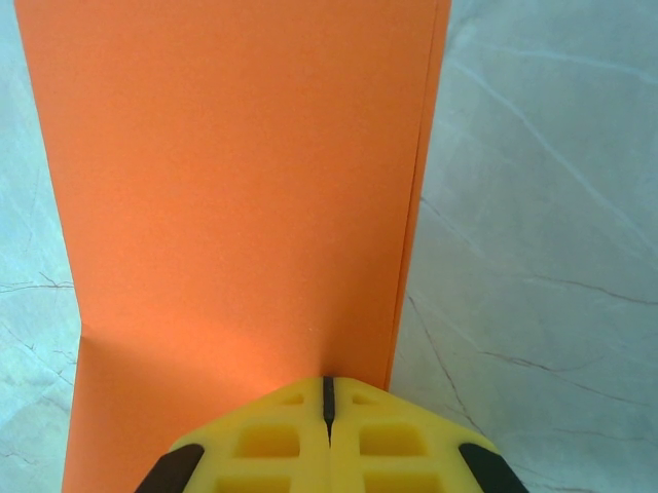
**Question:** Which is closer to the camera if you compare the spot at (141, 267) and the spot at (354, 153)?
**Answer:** spot at (354, 153)

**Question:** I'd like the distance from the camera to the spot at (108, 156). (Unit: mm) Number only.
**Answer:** 97

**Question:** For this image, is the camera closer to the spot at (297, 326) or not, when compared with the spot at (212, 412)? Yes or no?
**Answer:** yes

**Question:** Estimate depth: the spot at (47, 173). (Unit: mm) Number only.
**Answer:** 110

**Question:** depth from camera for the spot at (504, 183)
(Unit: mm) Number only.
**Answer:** 64

